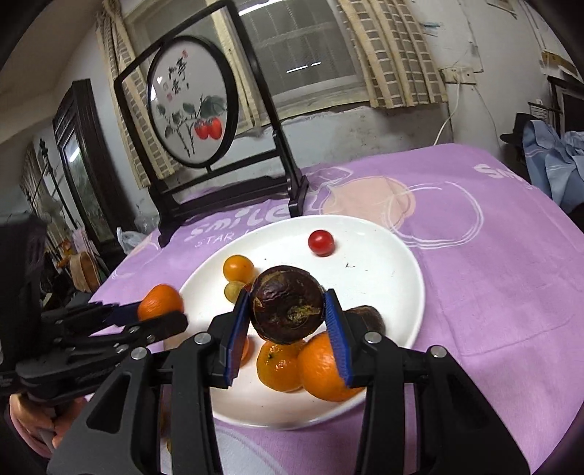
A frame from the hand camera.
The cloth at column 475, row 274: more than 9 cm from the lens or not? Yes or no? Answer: Yes.
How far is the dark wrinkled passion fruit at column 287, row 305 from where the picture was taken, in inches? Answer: 4.1
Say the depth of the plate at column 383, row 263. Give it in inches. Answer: 8.3
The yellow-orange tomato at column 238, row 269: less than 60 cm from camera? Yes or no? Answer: Yes.
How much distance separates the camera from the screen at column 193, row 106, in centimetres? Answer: 34.9
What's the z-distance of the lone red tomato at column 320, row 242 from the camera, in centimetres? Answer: 25.5
